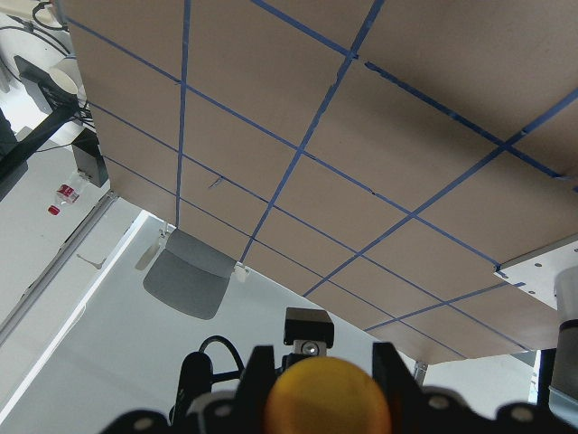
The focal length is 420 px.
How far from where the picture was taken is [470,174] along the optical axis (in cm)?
63.1

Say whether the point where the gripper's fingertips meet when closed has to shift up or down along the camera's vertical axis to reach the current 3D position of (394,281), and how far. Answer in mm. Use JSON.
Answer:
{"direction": "down", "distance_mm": 99}

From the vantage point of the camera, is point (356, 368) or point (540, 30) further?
point (540, 30)

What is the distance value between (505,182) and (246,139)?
1.489ft

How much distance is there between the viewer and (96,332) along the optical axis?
216.1 centimetres

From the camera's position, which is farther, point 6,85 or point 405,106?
point 6,85

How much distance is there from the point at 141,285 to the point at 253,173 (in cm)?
160.5

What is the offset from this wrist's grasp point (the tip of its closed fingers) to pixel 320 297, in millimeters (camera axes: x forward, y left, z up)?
(1172, -81, -196)

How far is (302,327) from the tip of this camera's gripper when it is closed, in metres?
0.08

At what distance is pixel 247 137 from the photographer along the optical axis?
803mm

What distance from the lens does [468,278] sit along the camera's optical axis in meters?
0.87

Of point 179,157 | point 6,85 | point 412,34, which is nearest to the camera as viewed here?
point 412,34

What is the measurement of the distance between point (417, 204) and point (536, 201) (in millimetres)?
187

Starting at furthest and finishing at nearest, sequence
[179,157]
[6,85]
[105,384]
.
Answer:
[105,384] → [6,85] → [179,157]

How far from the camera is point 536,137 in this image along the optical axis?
0.53 m

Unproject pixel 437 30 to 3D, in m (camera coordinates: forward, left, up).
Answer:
(0.473, -0.165, 0.210)

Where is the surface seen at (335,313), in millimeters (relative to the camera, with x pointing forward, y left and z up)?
(1402, -149, -321)

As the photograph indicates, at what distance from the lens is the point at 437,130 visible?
590 mm

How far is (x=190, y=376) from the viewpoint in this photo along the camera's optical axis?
0.32 metres

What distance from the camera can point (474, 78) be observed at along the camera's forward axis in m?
0.50

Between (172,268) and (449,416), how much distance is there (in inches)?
85.11

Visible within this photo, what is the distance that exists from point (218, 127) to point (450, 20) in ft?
1.56

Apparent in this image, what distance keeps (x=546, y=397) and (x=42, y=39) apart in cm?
119.7

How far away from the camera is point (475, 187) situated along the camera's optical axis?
0.65 metres

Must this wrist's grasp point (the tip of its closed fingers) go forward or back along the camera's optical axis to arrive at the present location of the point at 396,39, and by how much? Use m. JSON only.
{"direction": "forward", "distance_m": 0.343}

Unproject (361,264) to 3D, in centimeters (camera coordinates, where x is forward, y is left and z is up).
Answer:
(102.7, -17.3, -11.6)

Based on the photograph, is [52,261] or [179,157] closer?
[179,157]
